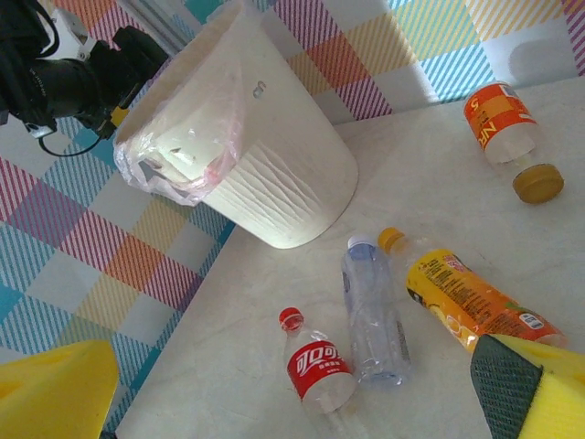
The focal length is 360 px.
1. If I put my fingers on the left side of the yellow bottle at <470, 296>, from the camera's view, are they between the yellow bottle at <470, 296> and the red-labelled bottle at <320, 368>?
yes
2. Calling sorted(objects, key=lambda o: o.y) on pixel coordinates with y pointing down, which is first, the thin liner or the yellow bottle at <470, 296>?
the thin liner
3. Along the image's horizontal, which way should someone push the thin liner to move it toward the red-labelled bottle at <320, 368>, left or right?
right
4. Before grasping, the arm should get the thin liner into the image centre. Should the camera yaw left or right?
left
